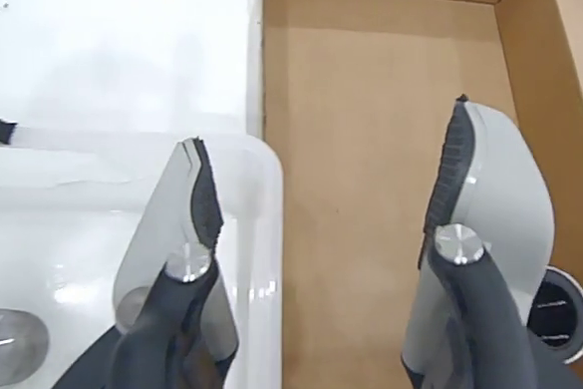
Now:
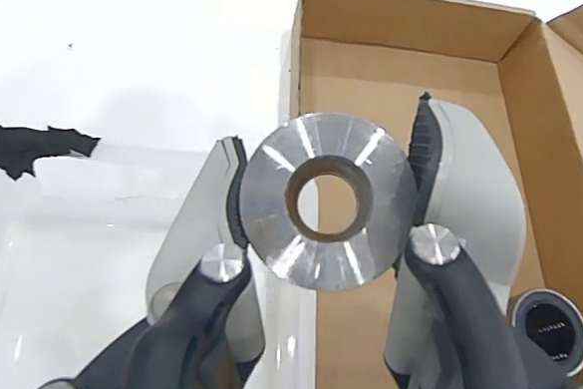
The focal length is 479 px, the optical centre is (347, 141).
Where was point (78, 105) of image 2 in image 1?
[16, 74]
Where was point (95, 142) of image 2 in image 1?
[11, 127]
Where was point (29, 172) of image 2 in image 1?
out of view
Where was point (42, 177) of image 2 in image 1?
out of view
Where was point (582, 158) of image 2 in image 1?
out of view
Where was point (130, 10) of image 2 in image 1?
out of view
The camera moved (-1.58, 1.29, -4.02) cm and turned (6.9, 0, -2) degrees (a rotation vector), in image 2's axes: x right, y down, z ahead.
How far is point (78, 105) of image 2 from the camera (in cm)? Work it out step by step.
Match in image 1: (16, 74)
Lens distortion: small
With the camera's turn undone = (16, 74) rotated by (-6.9, 0, 2) degrees = (21, 121)
Shift in x = 21 - 78 = -57 px
Pixels from centre = 21 - 347 = -326 px
Depth = (focal length * move right - pixels from centre * move ahead) / shift = (479 * (-1.58) - (-326) * (-4.02)) / (-57) = (-756.82 - 1310.52) / (-57) = -2067.34 / (-57) = 36.3 cm
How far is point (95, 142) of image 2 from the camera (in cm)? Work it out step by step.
Match in image 1: (11, 127)
Lens distortion: small
With the camera's turn undone = (11, 127) rotated by (-6.9, 0, 2) degrees = (10, 173)
Shift in x = 10 - 95 = -85 px
Pixels from centre = 10 - 347 = -337 px
Depth = (focal length * move right - pixels from centre * move ahead) / shift = (479 * (-1.58) - (-337) * (-4.02)) / (-85) = (-756.82 - 1354.74) / (-85) = -2111.56 / (-85) = 24.8 cm
